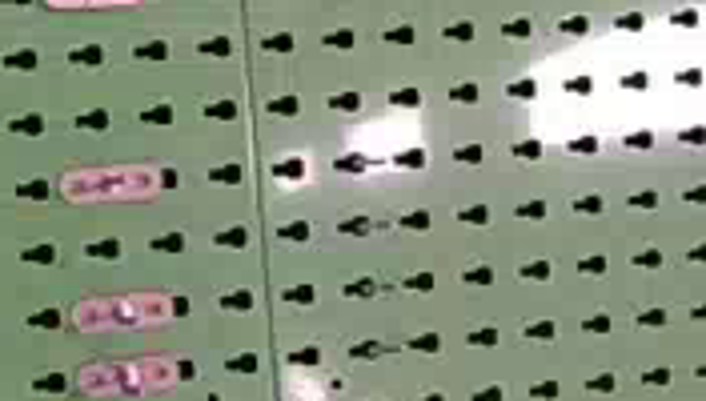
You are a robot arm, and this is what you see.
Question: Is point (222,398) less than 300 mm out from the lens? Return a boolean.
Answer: false

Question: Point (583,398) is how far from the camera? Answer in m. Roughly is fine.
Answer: approximately 0.74 m

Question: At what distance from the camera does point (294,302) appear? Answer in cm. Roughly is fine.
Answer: approximately 68 cm

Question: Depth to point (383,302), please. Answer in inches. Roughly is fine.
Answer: approximately 27 in

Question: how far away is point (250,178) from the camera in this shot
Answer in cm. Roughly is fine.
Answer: approximately 66 cm

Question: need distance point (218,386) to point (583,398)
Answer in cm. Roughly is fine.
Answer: approximately 30 cm

